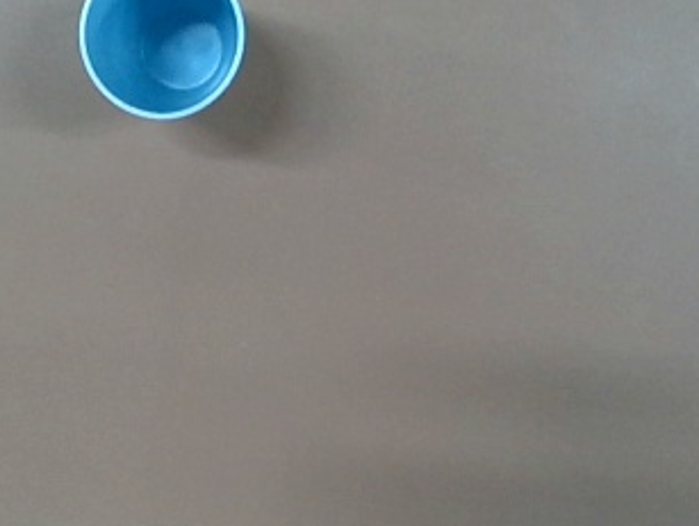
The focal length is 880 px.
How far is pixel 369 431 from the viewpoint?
1.872 feet

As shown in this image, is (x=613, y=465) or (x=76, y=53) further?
(x=613, y=465)

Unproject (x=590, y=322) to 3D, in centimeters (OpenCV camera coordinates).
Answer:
(15.0, 3.8, 57.1)

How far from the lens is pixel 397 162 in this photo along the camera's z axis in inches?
21.28

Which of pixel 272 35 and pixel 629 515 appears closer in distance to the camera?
pixel 272 35

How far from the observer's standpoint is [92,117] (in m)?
0.52

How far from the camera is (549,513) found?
1.942ft

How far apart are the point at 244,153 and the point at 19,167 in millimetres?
137

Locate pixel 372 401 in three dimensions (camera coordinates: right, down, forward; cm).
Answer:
(1.3, 8.9, 56.7)

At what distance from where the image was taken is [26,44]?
0.51 meters

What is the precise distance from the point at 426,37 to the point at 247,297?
0.620 ft

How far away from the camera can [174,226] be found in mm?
534

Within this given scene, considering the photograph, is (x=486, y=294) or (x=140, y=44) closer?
(x=140, y=44)

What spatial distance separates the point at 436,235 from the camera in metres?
0.55

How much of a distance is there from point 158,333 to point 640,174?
311 millimetres

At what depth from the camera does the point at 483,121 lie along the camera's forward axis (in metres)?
0.54

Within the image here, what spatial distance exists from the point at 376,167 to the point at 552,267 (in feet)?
0.41
